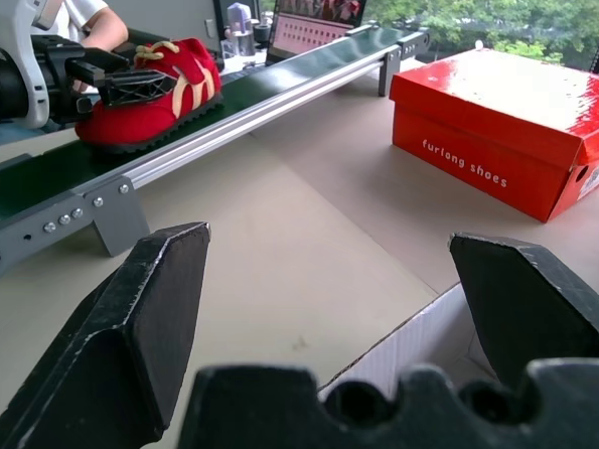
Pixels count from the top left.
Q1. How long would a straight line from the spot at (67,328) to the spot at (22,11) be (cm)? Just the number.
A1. 29.8

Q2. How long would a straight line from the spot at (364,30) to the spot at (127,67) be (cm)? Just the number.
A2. 31.1

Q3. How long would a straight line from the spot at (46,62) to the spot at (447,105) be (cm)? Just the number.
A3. 32.4

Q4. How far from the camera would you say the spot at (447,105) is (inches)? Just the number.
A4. 13.8

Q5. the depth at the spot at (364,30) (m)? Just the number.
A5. 0.508

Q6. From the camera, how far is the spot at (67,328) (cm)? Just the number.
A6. 5.9

